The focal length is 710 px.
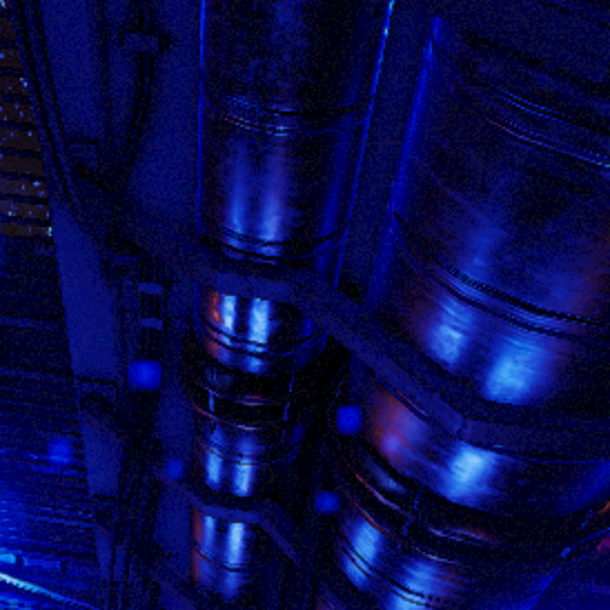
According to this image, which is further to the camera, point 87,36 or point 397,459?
point 87,36

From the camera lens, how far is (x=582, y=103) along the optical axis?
2.65 m

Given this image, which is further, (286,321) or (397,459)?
(286,321)

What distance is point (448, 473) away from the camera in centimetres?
366

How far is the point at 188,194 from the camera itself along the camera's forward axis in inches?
190

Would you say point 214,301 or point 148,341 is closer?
point 214,301

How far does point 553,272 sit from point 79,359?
386 centimetres

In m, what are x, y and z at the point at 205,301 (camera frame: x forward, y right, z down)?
(4.29, -0.60, 0.01)

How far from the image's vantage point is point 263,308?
4.10 m

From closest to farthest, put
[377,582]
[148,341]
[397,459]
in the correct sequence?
[397,459] < [377,582] < [148,341]

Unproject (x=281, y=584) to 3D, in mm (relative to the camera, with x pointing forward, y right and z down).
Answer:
(4989, -172, 2079)

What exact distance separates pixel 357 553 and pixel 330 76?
109 inches

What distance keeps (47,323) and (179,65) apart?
8.01ft

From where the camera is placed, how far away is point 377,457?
13.0 ft

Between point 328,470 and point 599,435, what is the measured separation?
1.91 meters

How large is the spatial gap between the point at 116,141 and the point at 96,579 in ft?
33.4

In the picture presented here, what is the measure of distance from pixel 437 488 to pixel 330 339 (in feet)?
4.68

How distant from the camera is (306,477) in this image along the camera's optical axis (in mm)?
5401

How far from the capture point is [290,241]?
3879 millimetres

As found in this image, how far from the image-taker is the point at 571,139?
271 cm

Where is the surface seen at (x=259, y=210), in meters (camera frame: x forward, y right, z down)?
(3.78, -0.25, -0.44)

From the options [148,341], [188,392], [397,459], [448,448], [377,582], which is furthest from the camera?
[148,341]

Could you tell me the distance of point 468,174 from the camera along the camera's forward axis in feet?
9.93
